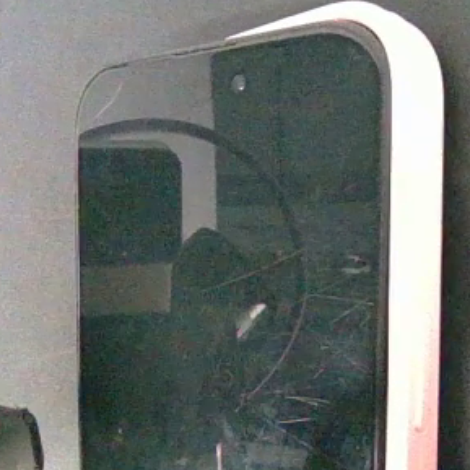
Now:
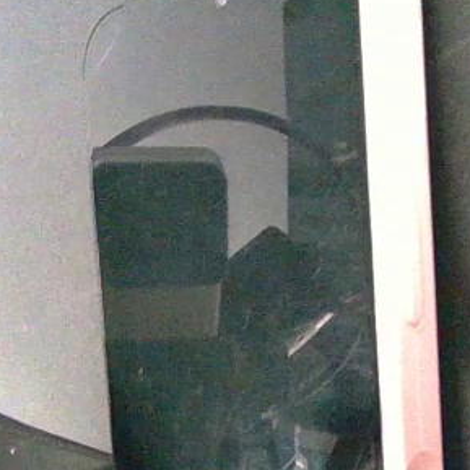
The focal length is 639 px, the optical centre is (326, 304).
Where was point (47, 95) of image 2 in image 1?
[11, 154]
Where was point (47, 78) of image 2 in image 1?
[11, 138]
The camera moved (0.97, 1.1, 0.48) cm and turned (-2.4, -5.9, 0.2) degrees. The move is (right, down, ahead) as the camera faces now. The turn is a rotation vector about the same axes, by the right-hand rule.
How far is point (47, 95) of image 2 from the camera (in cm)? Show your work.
In image 1: (11, 154)
Lens distortion: small
Corrected for the turn = (11, 154) rotated by (2.4, 5.9, -0.2) degrees = (86, 134)
Disparity in x = 86 - 47 = 39 px
Pixels from centre = 86 - 326 = -240 px
Depth = (focal length * move right - pixels from centre * move ahead) / disparity = (639 * 0.97 - (-240) * 0.48) / 39 = (619.83 - (-115.2)) / 39 = 735.03 / 39 = 18.8 cm
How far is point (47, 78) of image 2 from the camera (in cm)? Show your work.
In image 1: (11, 138)
Lens distortion: small
Corrected for the turn = (11, 138) rotated by (2.4, 5.9, -0.2) degrees = (85, 118)
Disparity in y = 118 - 78 = 40 px
Pixels from centre = 118 - 304 = -186 px
Depth = (focal length * move down - pixels from centre * move ahead) / disparity = (639 * 1.1 - (-186) * 0.48) / 40 = (702.9 - (-89.28)) / 40 = 792.18 / 40 = 19.8 cm
